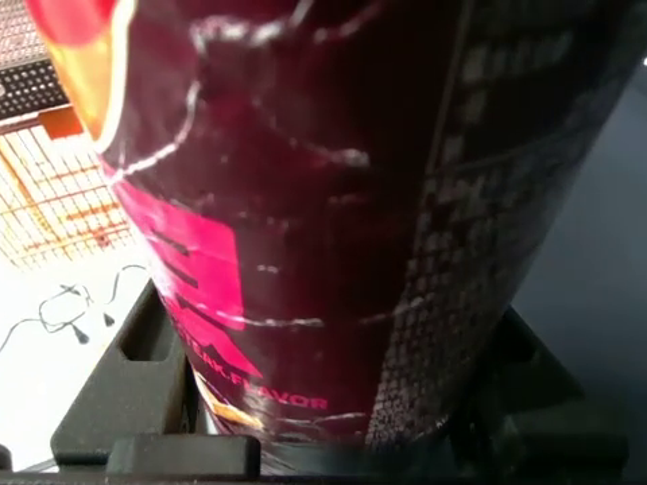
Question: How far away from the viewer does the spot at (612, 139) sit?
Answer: About 10.0 in from the camera.

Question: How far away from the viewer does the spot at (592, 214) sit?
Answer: About 8.8 in from the camera.

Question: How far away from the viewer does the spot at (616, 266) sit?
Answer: About 8.1 in from the camera.

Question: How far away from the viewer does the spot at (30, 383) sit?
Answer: About 42.8 in from the camera.

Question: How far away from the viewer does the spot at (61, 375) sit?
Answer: About 43.8 in from the camera.

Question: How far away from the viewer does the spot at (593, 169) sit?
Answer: About 9.5 in from the camera.

